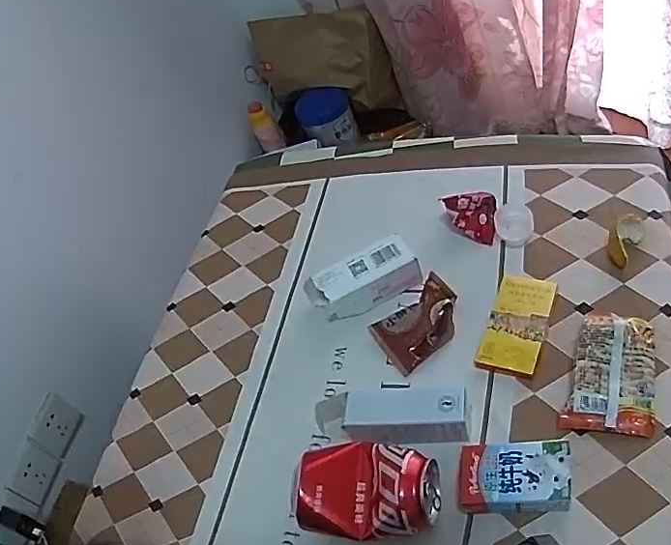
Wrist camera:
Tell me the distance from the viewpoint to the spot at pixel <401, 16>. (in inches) Somewhere near 43.5 in.
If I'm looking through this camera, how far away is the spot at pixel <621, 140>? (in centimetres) I'd say 64.8 cm.
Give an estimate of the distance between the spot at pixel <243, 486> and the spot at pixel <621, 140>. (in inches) Roughly 22.6 in.
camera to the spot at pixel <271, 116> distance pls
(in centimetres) Roughly 145.5 cm.
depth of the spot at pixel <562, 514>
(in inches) It's about 16.4 in away.
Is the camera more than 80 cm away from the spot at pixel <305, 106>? Yes.
